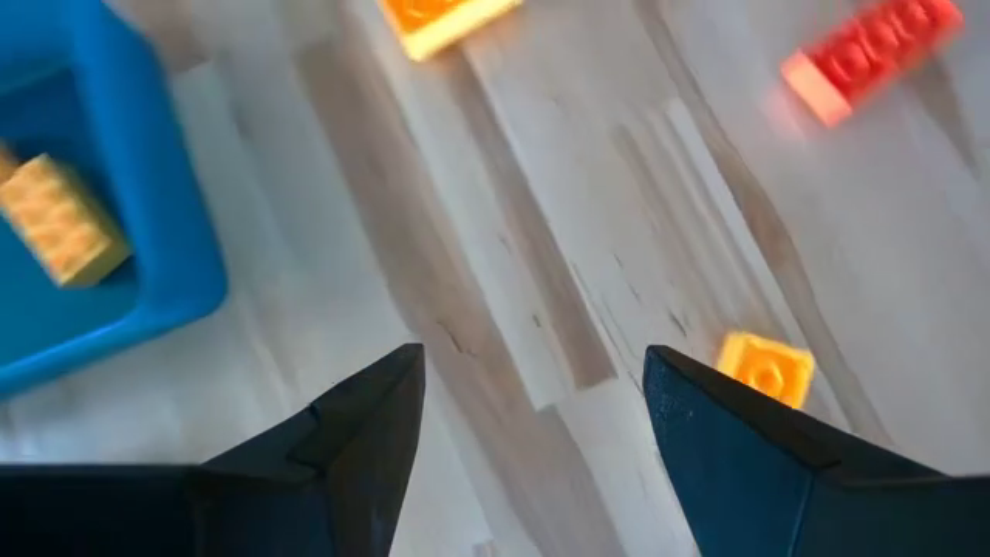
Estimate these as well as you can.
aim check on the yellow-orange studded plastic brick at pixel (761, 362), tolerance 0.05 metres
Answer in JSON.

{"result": false}

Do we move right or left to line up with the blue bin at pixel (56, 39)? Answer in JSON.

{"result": "left"}

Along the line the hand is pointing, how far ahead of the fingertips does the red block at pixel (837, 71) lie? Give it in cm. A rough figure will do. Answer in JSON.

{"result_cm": 15}

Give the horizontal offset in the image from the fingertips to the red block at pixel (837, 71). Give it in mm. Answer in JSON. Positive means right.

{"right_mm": 142}

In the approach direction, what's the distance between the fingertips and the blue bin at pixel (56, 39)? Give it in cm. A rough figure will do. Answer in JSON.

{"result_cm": 20}

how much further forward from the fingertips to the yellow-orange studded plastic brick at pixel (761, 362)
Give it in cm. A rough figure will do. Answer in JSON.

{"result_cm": 10}

